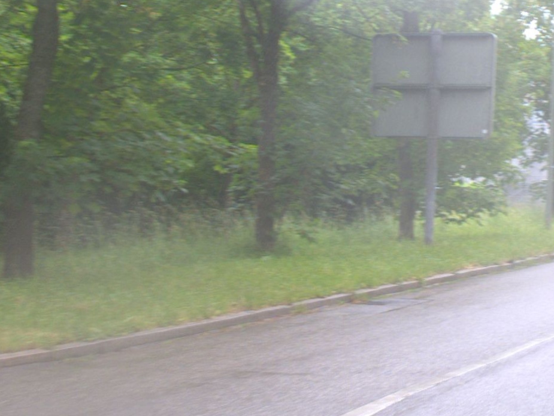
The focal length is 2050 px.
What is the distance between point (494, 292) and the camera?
2816cm

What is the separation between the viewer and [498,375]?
52.1 ft

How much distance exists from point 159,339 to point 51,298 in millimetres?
2190

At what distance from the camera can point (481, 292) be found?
2823 cm

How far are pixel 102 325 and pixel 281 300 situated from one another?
5036mm

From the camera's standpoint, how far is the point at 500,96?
128 ft

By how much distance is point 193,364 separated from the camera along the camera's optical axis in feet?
55.6

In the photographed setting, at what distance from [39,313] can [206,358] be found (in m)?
2.79

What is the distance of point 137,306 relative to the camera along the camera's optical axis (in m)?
21.0

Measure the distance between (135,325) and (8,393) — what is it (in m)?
4.63

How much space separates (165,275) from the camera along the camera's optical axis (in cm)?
2588

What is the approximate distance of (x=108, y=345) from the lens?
17.8m

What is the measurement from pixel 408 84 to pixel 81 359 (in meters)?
23.3

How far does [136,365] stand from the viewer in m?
16.9

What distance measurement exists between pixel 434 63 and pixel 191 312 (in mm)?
19924

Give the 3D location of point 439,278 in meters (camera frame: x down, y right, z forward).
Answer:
(1.03, 2.39, 30.17)

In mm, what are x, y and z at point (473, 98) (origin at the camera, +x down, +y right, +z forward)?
(-2080, 3755, 39148)

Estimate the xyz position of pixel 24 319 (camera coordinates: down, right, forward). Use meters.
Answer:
(0.97, -2.23, 18.29)
